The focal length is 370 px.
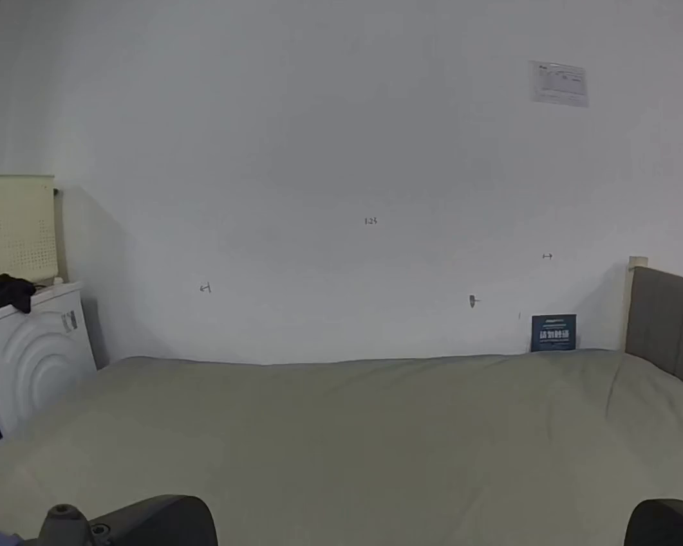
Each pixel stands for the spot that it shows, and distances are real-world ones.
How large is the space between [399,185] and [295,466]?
0.90m

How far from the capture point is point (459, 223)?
1167 millimetres

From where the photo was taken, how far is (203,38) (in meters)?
1.23

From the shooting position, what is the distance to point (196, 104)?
50.05 inches

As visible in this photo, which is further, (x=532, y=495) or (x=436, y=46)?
(x=436, y=46)

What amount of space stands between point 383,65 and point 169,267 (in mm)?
1071

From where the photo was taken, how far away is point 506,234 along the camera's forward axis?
3.749 ft

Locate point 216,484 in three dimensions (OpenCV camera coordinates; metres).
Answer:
(-0.256, 0.382, 0.597)

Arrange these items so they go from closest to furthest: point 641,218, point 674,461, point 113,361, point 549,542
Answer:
point 549,542, point 674,461, point 641,218, point 113,361

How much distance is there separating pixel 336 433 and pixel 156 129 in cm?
130.9

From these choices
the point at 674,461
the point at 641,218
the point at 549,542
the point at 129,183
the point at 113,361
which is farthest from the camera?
the point at 113,361

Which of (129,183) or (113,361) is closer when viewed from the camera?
(129,183)

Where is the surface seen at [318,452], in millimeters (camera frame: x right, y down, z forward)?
(-58, 359, 687)

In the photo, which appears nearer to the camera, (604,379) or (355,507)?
(355,507)

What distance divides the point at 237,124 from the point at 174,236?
474 mm

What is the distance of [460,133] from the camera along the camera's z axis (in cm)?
112.7

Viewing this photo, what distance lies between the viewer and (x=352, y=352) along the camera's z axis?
128.5 cm

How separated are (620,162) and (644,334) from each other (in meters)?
0.64

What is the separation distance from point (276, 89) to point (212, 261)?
2.144 ft

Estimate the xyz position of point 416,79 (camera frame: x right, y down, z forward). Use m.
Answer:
(0.219, -0.665, 1.128)

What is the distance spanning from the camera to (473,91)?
1.10 metres

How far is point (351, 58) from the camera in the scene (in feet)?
3.79

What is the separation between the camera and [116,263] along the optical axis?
1.43m
